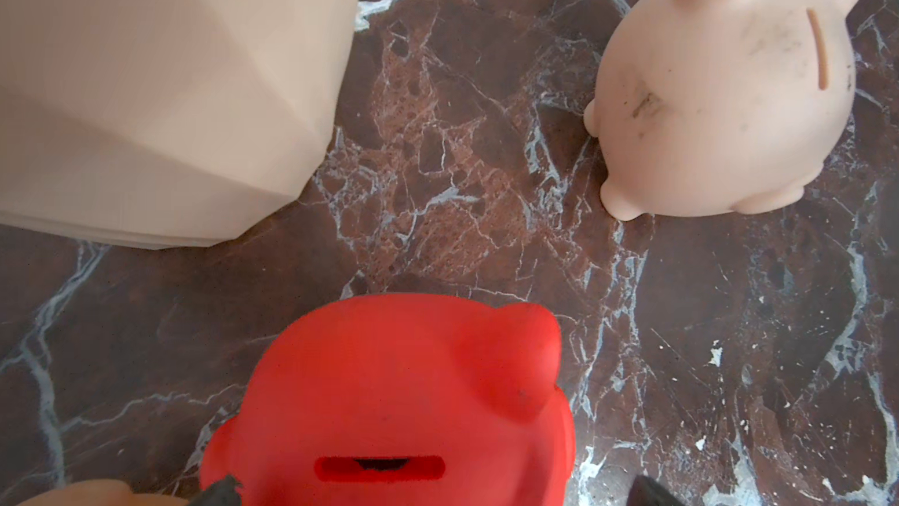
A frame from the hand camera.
The peach-tan piggy bank at (x=717, y=114) right or left of gripper?
Right.
If the gripper moves 8 centimetres forward, will its fingertips overshoot the peach-tan piggy bank at (x=717, y=114)?
No.
Along the horizontal axis of the image, is the red piggy bank at (x=396, y=447) left or right of the peach-tan piggy bank at (x=717, y=114)?
Left.
To get to the red piggy bank at (x=396, y=447), does the peach-tan piggy bank at (x=717, y=114) need to travel up or down in the frame?
Down.
